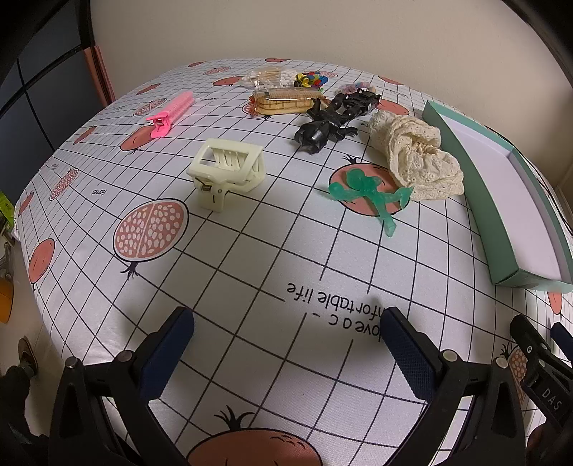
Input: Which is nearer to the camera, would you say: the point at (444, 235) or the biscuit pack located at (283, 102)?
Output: The point at (444, 235)
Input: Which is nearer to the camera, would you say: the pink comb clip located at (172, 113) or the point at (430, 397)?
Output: The point at (430, 397)
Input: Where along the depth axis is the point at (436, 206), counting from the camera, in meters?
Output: 0.157 m
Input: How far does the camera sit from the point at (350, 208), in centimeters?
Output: 15.4 cm
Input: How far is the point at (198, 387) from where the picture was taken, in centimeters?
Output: 9.3 cm
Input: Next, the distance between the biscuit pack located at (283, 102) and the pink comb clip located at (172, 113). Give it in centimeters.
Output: 14.5 cm
